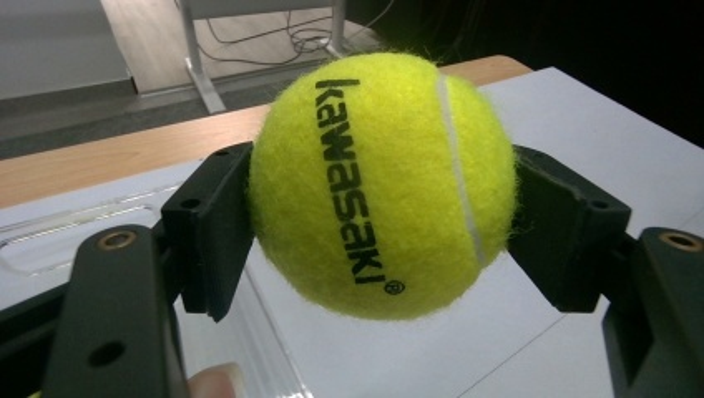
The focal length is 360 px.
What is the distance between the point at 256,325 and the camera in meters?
0.246

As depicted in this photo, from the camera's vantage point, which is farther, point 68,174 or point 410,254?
point 68,174

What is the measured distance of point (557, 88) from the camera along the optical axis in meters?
0.574

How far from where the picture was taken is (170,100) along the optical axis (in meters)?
1.597

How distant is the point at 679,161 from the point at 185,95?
1725 millimetres

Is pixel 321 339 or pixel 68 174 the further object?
pixel 68 174

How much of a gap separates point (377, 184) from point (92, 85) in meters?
1.886

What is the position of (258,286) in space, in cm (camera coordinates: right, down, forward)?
(-7.0, 6.5, 26.7)

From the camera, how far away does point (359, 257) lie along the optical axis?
79 mm

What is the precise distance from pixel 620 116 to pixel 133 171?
0.657 metres

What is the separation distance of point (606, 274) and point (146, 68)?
209.1 centimetres

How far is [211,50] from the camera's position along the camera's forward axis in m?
1.958

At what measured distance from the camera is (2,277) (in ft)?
0.814

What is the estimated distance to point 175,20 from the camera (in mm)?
2174

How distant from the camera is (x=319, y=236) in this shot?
0.263 ft

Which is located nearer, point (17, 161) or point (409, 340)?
point (409, 340)

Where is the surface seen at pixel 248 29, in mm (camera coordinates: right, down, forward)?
(-641, -1054, 2217)

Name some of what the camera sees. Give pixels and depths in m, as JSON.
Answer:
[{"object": "ball", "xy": [382, 188], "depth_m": 0.075}]
